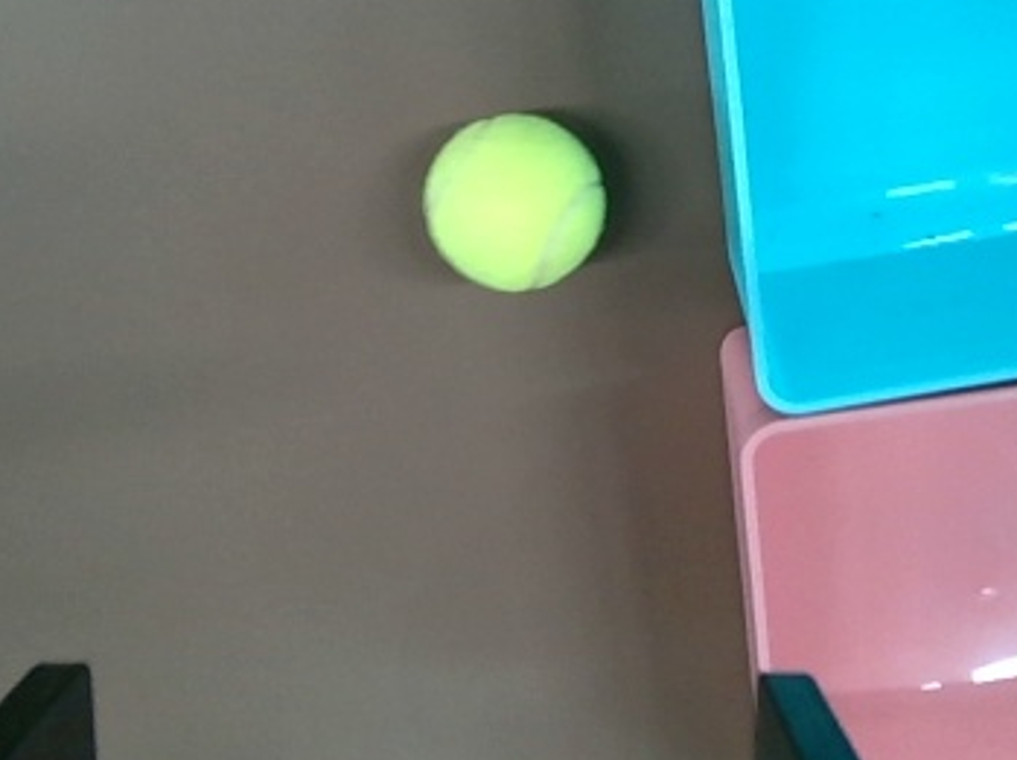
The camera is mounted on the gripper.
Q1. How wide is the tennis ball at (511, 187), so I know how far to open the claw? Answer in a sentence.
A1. To fit around the tennis ball at (511, 187), the fingers should spread 2.7 inches.

